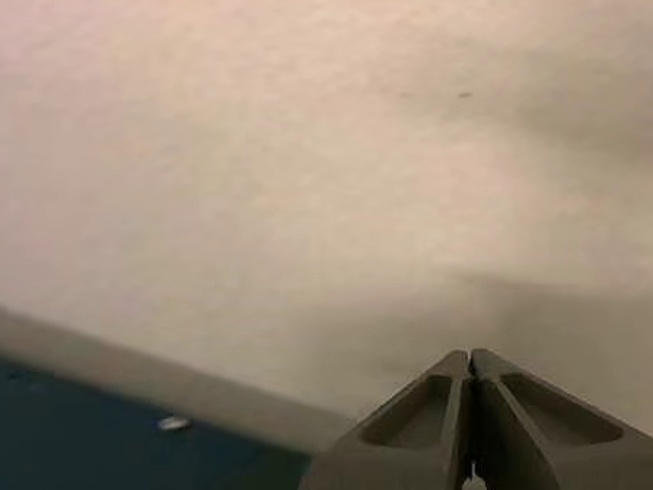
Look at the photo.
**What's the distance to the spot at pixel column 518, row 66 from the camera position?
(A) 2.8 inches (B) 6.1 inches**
(B)

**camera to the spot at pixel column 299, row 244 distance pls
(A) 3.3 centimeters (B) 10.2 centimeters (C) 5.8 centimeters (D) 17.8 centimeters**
(D)

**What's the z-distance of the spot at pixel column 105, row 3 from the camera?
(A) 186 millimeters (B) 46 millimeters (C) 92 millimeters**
(A)

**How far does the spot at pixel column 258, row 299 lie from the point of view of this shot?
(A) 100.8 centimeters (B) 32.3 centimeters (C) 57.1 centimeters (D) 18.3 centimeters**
(D)

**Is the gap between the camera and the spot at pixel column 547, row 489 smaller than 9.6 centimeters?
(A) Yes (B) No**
(A)

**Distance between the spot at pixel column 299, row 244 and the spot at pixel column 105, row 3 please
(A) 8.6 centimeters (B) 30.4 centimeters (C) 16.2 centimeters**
(A)

